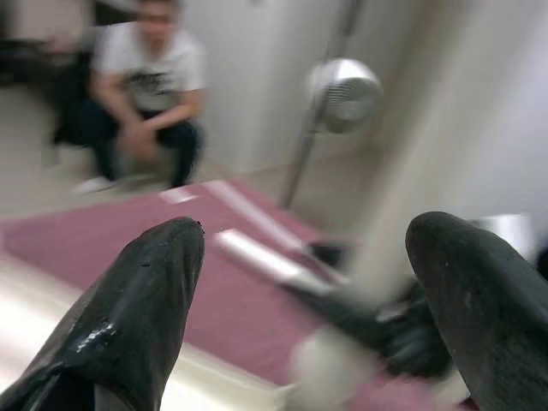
| the surface at [473, 305] depth value | 6.8 centimetres. |
| the surface at [184, 262] depth estimate | 8.3 centimetres. |
| depth at the surface at [491, 289] | 6.6 centimetres. |
| the surface at [47, 265] / the surface at [473, 305] distance | 48.0 centimetres. |
| closest to lens, the surface at [226, 370] or the surface at [461, 371] | The surface at [461, 371]. |
